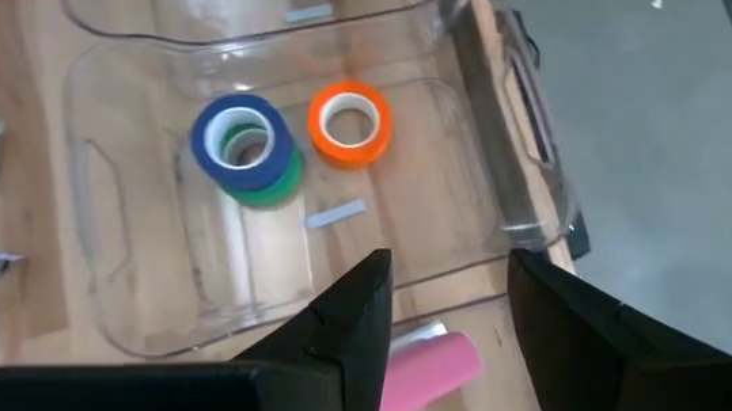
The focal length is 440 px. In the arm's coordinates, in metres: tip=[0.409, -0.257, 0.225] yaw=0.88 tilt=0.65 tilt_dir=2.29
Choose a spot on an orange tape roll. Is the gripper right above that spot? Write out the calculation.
Orange tape roll: at (349, 95)
Going straight down, the gripper lands at: (392, 300)
Error right in the picture: about -0.037 m
Error up in the picture: about 0.146 m
Picture right, in the arm's axes = (cos(yaw), sin(yaw)) = (cos(0.88), sin(0.88)) = (0.637, 0.771)
Picture up, in the arm's axes = (-sin(yaw), cos(yaw)) = (-0.771, 0.637)
Move = error right * picture right + error up * picture up = -0.037 * (0.637, 0.771) + 0.146 * (-0.771, 0.637) = (-0.136, 0.064) m
Goal = tip + move = (0.409, -0.257) + (-0.136, 0.064) = (0.273, -0.193) m
Distance to move = sqrt((-0.136)^2 + 0.064^2) = 0.150 m
Lined up (within 0.02 m)? 0.150 >= 0.02, so no
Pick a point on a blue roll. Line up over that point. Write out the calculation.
Blue roll: at (235, 110)
Going straight down, the gripper lands at: (392, 300)
Error right in the picture: about -0.110 m
Error up in the picture: about 0.118 m
Picture right, in the arm's axes = (cos(yaw), sin(yaw)) = (cos(0.88), sin(0.88)) = (0.637, 0.771)
Picture up, in the arm's axes = (-sin(yaw), cos(yaw)) = (-0.771, 0.637)
Move = error right * picture right + error up * picture up = -0.110 * (0.637, 0.771) + 0.118 * (-0.771, 0.637) = (-0.161, -0.010) m
Goal = tip + move = (0.409, -0.257) + (-0.161, -0.010) = (0.248, -0.267) m
Distance to move = sqrt((-0.161)^2 + (-0.010)^2) = 0.161 m
Lined up before moving (within 0.02 m)? 0.161 >= 0.02, so no
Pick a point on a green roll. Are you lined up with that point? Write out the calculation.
Green roll: at (272, 196)
Going straight down, the gripper lands at: (392, 300)
Error right in the picture: about -0.089 m
Error up in the picture: about 0.072 m
Picture right, in the arm's axes = (cos(yaw), sin(yaw)) = (cos(0.88), sin(0.88)) = (0.637, 0.771)
Picture up, in the arm's axes = (-sin(yaw), cos(yaw)) = (-0.771, 0.637)
Move = error right * picture right + error up * picture up = -0.089 * (0.637, 0.771) + 0.072 * (-0.771, 0.637) = (-0.112, -0.023) m
Goal = tip + move = (0.409, -0.257) + (-0.112, -0.023) = (0.297, -0.280) m
Distance to move = sqrt((-0.112)^2 + (-0.023)^2) = 0.114 m
Lined up (within 0.02 m)? 0.114 >= 0.02, so no
